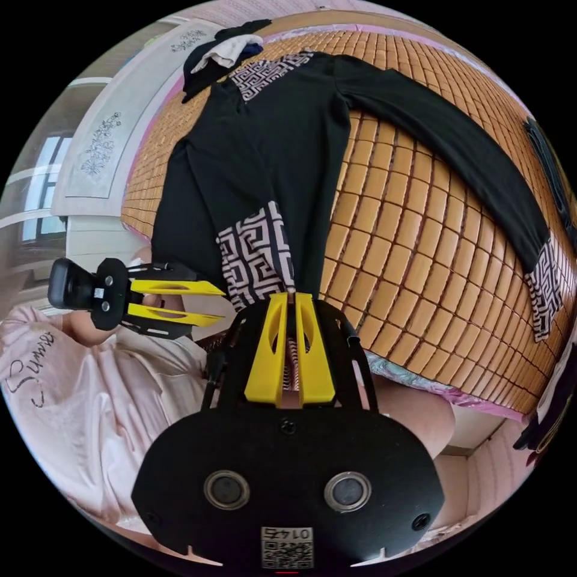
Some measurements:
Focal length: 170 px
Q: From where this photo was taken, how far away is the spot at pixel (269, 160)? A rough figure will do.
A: 19 cm
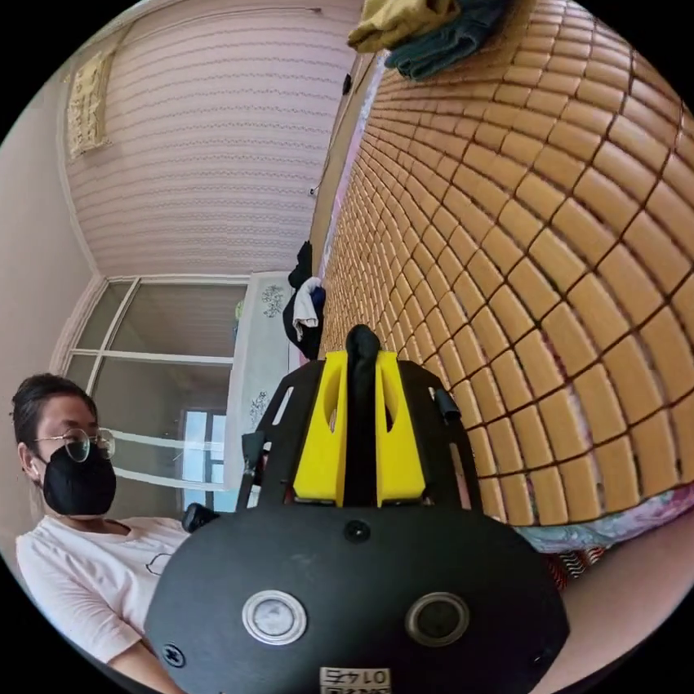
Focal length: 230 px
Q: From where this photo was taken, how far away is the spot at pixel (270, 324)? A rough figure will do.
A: 182 cm
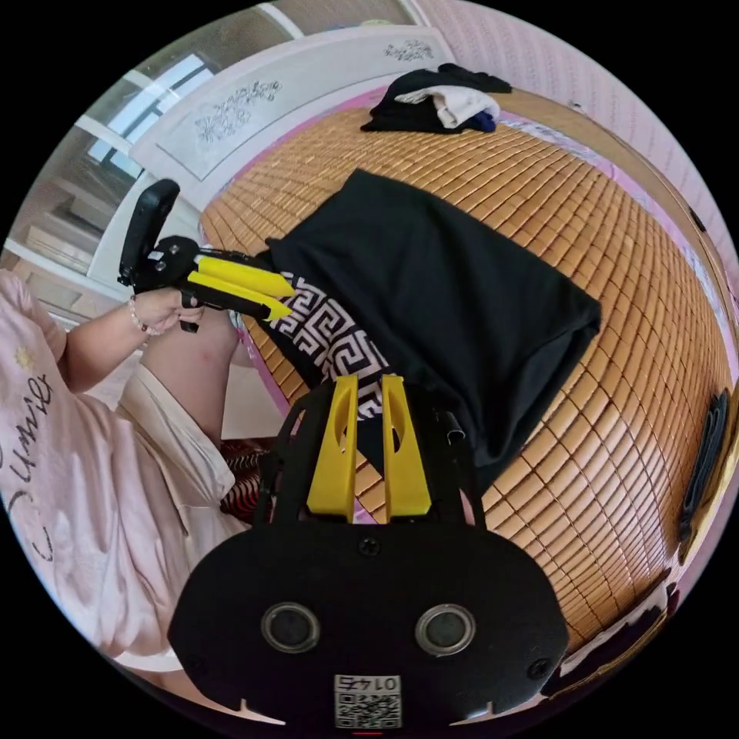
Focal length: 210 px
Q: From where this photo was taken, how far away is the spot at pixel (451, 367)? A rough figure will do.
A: 21 cm
